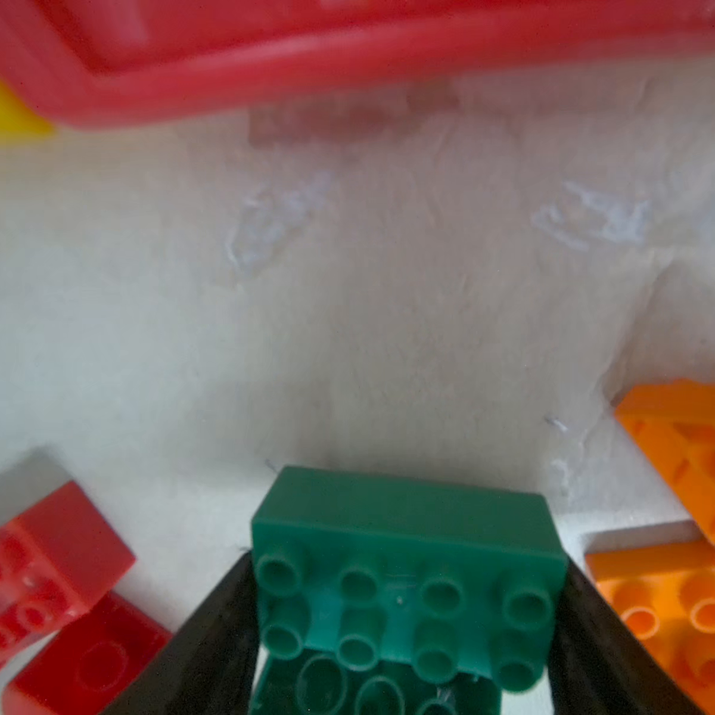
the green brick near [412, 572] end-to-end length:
6.3 cm.
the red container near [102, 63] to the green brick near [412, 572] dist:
10.1 cm.
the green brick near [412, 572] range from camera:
8.7 cm.
